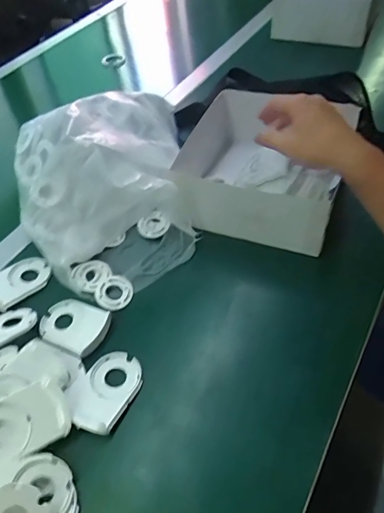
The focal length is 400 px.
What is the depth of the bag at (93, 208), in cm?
54.5
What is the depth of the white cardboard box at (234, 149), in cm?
57.0
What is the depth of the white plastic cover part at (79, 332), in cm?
46.9
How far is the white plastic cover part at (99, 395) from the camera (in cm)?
40.9
